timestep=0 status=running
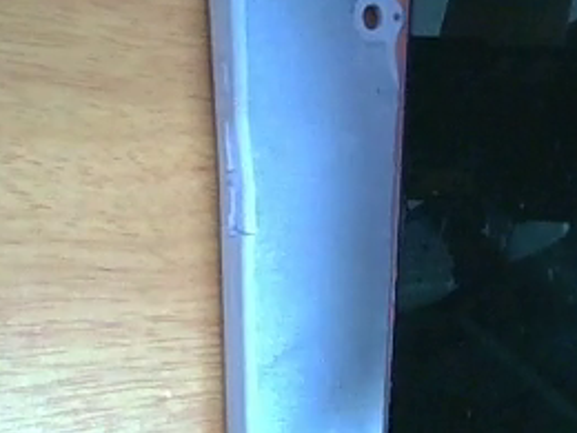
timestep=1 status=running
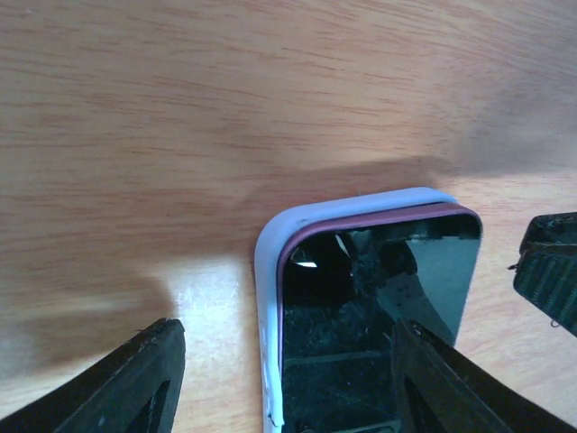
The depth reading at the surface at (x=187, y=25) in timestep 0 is 18 centimetres.
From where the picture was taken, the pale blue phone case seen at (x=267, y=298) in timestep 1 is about 10 centimetres away.
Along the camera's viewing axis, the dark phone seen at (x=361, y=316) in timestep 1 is 11 centimetres out.
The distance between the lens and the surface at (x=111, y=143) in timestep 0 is 18 centimetres.
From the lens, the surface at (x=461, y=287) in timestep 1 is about 12 centimetres away.
